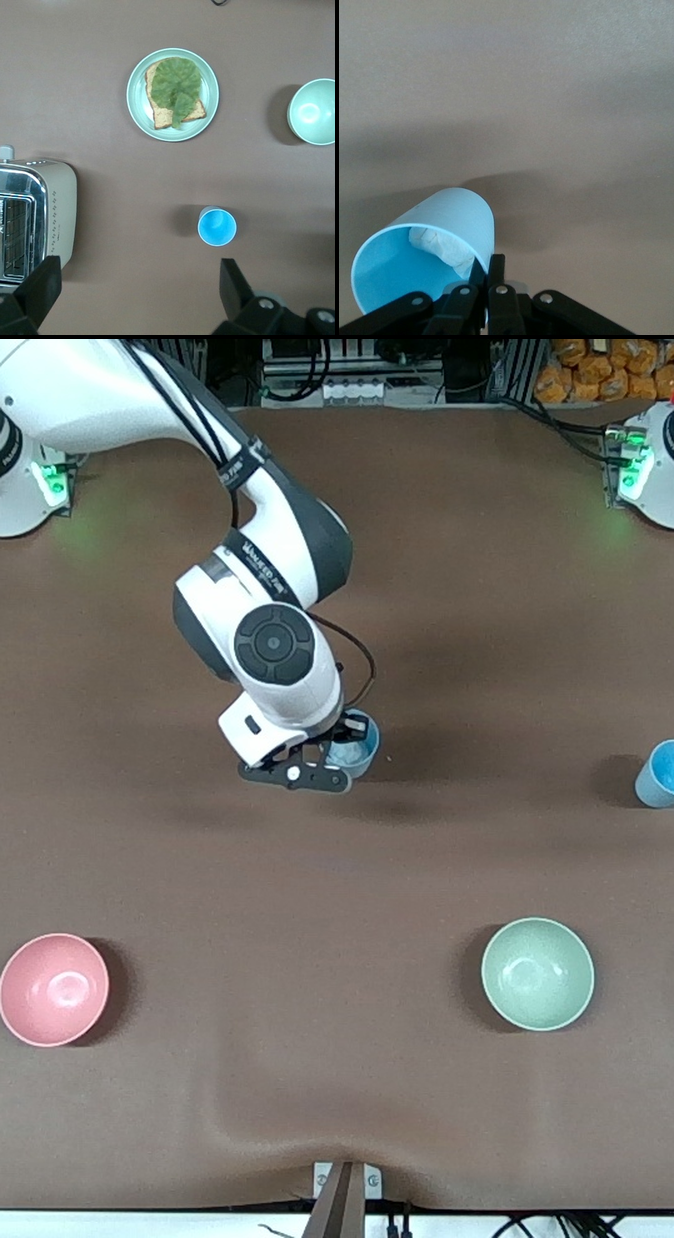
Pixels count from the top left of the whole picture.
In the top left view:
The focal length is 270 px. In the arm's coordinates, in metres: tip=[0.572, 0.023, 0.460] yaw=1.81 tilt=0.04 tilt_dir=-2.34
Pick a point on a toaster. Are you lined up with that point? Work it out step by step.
Toaster: at (19, 219)
Going straight down, the gripper lands at: (158, 187)
Offset right in the image ≈ -0.264 m
Offset up in the image ≈ -0.044 m
Image right, in the arm's axes = (cos(yaw), sin(yaw)) = (cos(1.81), sin(1.81)) = (-0.237, 0.972)
Image up, in the arm's axes = (-sin(yaw), cos(yaw)) = (-0.972, -0.237)
Move = offset right × image right + offset up × image up = -0.264 × (-0.237, 0.972) + (-0.044) × (-0.972, -0.237) = (0.105, -0.246) m
Target = tip + move = (0.572, 0.023) + (0.105, -0.246) = (0.677, -0.223) m
Distance to move = √(0.105² + (-0.246)²) = 0.267 m
Lined up (within 0.02 m)? 0.267 ≥ 0.02, so no
